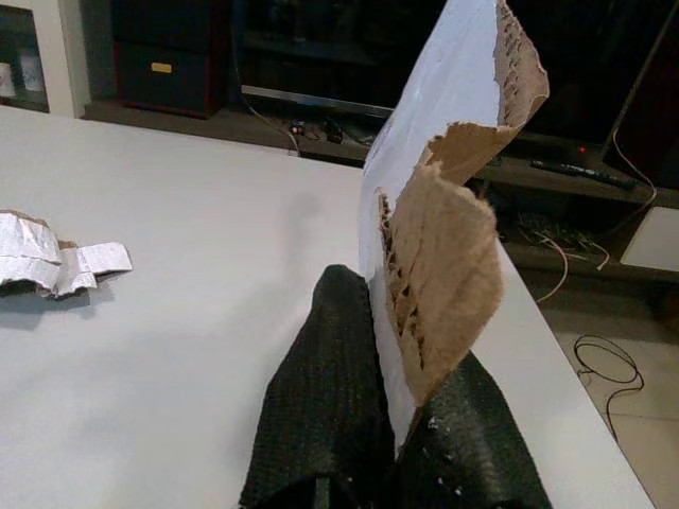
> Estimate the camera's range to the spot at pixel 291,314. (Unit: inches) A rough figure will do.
Close to 12 inches.
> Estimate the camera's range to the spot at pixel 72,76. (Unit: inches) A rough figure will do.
Close to 40 inches.
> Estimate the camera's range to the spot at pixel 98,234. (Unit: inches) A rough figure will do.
Close to 14 inches.
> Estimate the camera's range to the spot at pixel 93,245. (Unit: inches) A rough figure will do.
Close to 12 inches.
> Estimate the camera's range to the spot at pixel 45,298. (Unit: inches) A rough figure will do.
Close to 11 inches.
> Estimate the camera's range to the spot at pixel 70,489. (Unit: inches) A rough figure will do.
Close to 7 inches.
